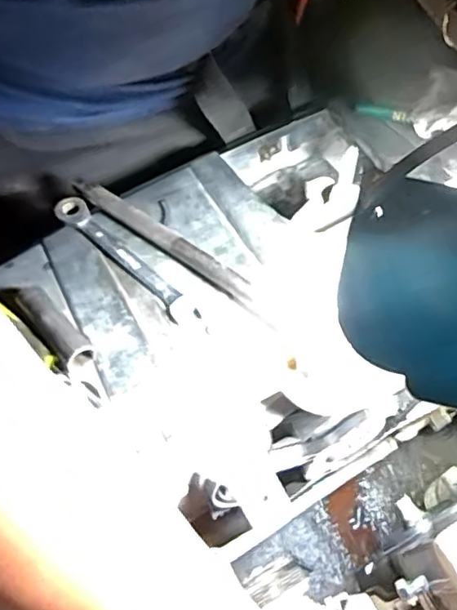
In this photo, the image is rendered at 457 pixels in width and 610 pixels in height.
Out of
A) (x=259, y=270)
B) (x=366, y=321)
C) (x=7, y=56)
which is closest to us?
(x=366, y=321)

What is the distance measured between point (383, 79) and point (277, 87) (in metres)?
0.11

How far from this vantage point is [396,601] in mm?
671

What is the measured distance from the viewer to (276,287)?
1.498 feet

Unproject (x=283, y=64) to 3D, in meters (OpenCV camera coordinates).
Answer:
(0.061, -0.264, 0.633)

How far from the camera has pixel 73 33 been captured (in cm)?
36.5

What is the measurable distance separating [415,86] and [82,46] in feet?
1.19

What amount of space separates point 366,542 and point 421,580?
0.58 metres

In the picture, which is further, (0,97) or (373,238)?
(0,97)

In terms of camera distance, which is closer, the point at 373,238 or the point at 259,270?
the point at 373,238

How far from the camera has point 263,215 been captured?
1.563 feet

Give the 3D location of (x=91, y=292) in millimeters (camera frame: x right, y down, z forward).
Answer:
(-104, -10, 454)

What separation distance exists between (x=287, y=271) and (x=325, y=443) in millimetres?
277

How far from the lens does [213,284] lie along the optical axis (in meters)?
0.45

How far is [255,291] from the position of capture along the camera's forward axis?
45.2cm

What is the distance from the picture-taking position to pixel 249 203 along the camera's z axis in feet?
1.59

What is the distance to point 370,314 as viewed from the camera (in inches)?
8.69

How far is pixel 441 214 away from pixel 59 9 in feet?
0.81

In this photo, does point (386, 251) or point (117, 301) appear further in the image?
point (117, 301)

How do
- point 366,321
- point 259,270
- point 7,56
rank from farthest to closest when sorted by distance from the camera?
1. point 259,270
2. point 7,56
3. point 366,321

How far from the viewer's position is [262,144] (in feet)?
1.78

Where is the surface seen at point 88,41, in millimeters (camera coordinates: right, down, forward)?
(-89, -169, 377)

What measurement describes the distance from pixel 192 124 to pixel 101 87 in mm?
130
